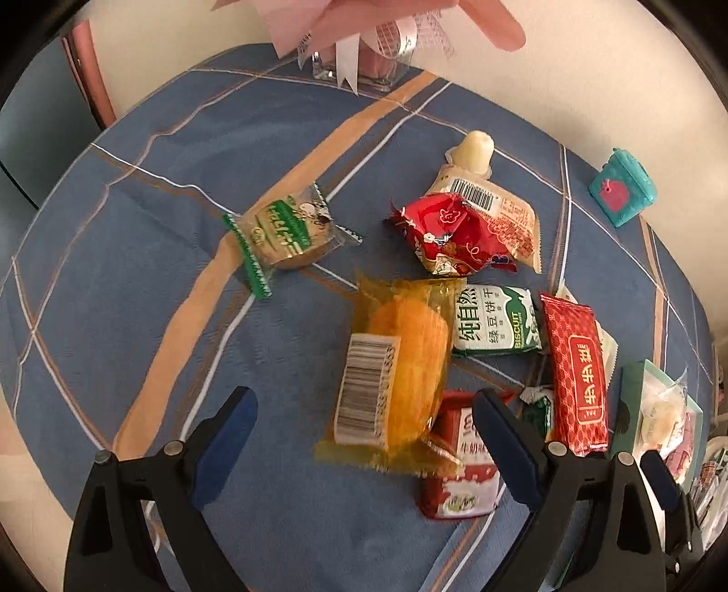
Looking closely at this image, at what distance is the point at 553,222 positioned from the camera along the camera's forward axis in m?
0.219

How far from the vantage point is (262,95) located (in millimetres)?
245

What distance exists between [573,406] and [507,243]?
123mm

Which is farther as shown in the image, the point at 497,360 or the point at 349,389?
the point at 497,360

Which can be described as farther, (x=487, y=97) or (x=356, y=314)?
(x=487, y=97)

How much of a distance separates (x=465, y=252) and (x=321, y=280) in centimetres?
8.8

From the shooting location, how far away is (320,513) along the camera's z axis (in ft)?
0.419

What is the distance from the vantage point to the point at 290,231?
6.34 inches

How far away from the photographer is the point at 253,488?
128 millimetres

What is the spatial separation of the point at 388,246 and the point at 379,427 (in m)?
0.122

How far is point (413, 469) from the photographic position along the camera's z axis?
0.116m

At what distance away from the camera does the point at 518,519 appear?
133mm

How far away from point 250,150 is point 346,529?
29.8 centimetres

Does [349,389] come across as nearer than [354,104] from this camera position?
Yes

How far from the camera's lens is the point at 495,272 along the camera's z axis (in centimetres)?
19.3

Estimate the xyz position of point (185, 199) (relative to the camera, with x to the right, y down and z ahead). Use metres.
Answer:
(-0.145, -0.093, 0.182)

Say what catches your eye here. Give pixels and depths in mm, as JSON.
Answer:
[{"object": "green biscuit pack", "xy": [496, 321], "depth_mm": 152}, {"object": "red milk snack", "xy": [463, 474], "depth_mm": 123}, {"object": "green-edged pastry", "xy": [284, 232], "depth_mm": 160}, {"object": "long red packet", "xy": [576, 374], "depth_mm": 138}, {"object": "beige pouch", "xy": [514, 214], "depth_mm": 173}, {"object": "crinkled red wrapper", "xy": [451, 235], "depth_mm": 141}]

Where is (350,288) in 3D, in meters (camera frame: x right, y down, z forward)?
(-0.008, -0.015, 0.175)
